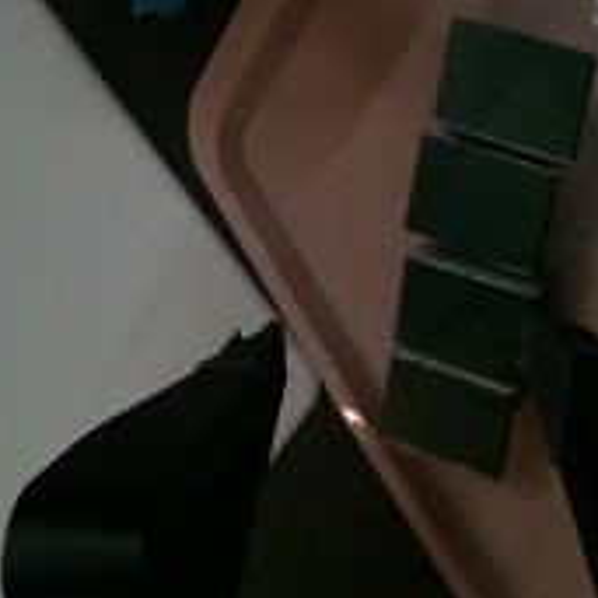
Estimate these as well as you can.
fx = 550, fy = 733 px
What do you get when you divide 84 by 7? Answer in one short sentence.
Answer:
Dividing 84 by 7 gives 12.
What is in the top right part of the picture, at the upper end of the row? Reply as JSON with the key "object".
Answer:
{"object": "dark green block-like piece"}
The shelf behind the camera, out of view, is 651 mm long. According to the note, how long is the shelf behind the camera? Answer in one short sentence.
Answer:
The shelf is 651 mm long.
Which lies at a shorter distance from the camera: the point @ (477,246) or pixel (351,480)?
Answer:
The point @ (477,246), by the look of it.
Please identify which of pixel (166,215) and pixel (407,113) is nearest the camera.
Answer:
Pixel (407,113) is closer to the camera.
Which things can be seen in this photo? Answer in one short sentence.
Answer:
The photo shows a pinkish tray, four dark green block-like pieces, a flat white object and black gripper fingers.
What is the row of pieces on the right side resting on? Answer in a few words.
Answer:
A pinkish, shiny tray
